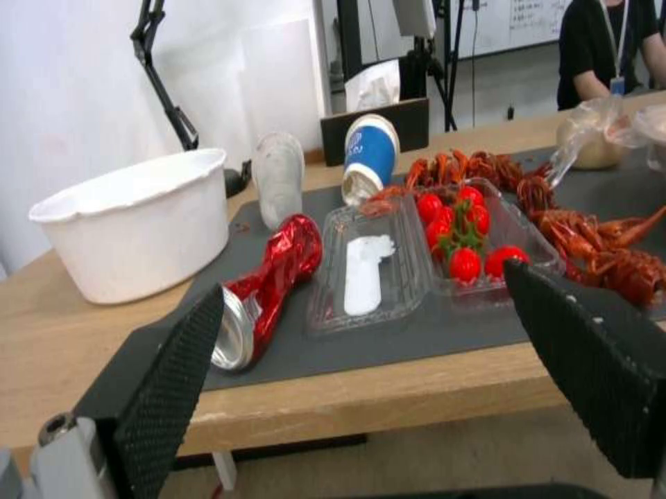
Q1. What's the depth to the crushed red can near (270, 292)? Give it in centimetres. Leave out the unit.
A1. 30.4

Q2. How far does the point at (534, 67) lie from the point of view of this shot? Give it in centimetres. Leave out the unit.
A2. 256.9

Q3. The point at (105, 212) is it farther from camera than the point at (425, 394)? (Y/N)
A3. Y

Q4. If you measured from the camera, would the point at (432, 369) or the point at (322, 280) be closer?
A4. point at (432, 369)

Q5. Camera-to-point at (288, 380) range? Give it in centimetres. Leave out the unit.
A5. 26.5

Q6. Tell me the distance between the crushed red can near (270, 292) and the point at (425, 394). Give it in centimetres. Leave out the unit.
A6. 14.7

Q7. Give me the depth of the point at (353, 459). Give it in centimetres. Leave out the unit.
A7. 110.0

